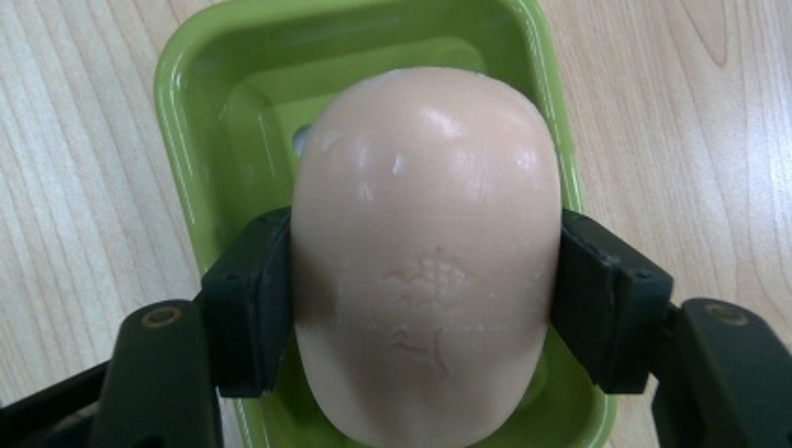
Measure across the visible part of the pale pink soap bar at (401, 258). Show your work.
True size ≈ 5.4 cm
Edges: (294, 258), (555, 258)
Size in the image = 555 - 294 = 261 px
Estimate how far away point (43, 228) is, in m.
0.121
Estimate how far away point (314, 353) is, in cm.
8.7
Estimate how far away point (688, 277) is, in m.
0.139
